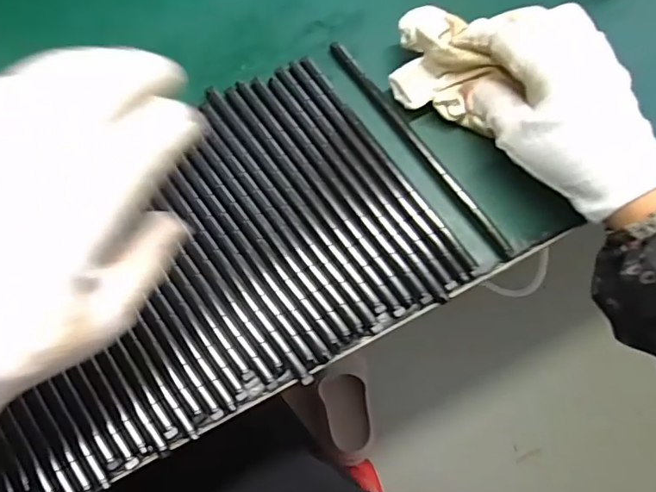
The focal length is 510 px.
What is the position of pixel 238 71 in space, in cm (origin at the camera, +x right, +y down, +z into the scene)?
(-6.1, -11.5, 33.3)

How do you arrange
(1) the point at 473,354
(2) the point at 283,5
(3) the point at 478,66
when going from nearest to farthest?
(3) the point at 478,66, (2) the point at 283,5, (1) the point at 473,354

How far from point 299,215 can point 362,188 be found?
42mm

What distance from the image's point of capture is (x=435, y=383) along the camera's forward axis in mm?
1128

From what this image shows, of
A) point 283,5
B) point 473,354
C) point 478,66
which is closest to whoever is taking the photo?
point 478,66

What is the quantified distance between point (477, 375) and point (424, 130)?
0.849 meters

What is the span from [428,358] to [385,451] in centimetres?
23.0

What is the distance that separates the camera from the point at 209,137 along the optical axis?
0.310 m

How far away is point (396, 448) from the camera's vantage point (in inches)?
45.44

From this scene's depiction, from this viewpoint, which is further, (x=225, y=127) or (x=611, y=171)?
(x=225, y=127)

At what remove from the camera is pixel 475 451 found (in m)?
1.086

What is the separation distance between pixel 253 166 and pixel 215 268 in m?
0.067

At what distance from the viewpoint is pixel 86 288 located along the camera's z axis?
0.172 meters

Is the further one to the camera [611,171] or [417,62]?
[417,62]

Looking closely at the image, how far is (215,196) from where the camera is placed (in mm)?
298

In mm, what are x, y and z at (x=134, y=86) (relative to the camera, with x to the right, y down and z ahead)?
(-73, -60, 185)

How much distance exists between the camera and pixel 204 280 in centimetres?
28.2

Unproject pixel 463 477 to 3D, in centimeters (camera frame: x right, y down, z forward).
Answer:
(26.5, 47.1, 109.3)

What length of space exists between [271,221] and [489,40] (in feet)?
0.518

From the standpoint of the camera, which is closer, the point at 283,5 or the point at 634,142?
the point at 634,142

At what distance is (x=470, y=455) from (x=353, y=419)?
0.317m

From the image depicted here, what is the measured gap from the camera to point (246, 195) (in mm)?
301

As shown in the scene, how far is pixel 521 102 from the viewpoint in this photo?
0.303 m
